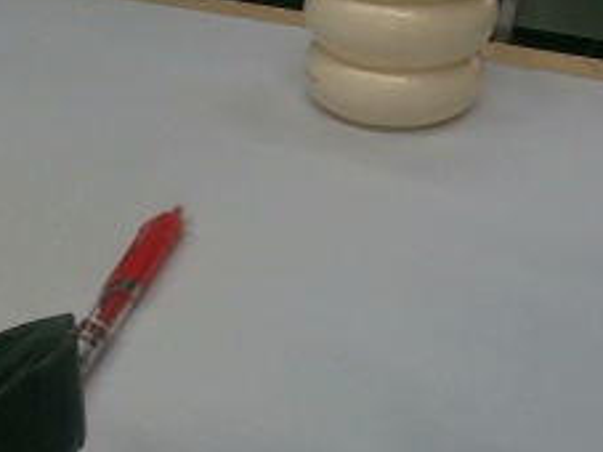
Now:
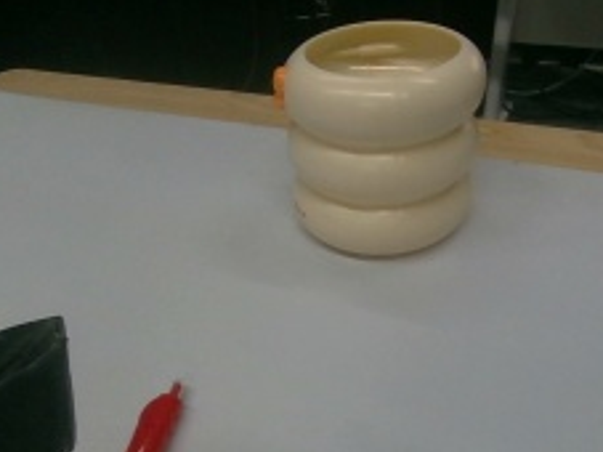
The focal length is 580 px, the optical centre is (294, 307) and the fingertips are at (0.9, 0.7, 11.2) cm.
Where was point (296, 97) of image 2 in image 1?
out of view
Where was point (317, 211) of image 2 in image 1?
[329, 75]
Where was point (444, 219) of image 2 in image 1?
[456, 94]
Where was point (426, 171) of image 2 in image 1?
[442, 35]
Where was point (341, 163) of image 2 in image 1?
[358, 17]
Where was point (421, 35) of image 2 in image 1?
out of view
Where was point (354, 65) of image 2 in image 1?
out of view
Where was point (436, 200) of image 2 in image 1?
[450, 71]
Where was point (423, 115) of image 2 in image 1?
out of view
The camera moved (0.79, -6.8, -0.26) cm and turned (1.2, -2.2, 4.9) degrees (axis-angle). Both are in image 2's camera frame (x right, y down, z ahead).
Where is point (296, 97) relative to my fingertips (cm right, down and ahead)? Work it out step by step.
Match in image 1: out of view, so can't triangulate
Estimated depth ~ 28.1 cm
Right of the camera = (x - centre x) * depth / focal length = (296 - 294) * 28.1 / 580 = 0.1 cm
Down from the camera = (y - centre y) * depth / focal length = (97 - 307) * 28.1 / 580 = -10.2 cm
From the fingertips = (right, down, depth) - fingertips = (0.1, -10.2, 28.1) - (0.9, 0.7, 11.2) = (-0.8, -10.9, 16.9) cm
If I closed now, would that point be between the fingertips? no
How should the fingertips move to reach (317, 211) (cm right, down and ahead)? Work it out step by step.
Match in image 1: (329, 75)
Lens distortion: small
Without the rotation = (329, 75) rotated by (-1.2, 2.2, -4.9) degrees = (332, 85)
Parallax in y = 85 - 211 = -126 px
Pixels from centre = 85 - 307 = -222 px
Depth = (focal length * move down - pixels from centre * move ahead) / parallax = (580 * (-6.8) - (-222) * (-0.26)) / (-126) = (-3944 - 57.72) / (-126) = -4001.72 / (-126) = 31.8 cm
Right of the camera = (x - centre x) * depth / focal length = (317 - 294) * 31.8 / 580 = 1.3 cm
Down from the camera = (y - centre y) * depth / focal length = (211 - 307) * 31.8 / 580 = -5.3 cm
From the fingertips = (right, down, depth) - fingertips = (1.3, -5.3, 31.8) - (0.9, 0.7, 11.2) = (0.4, -6.0, 20.6) cm
If I closed now, would that point be between the fingertips? no
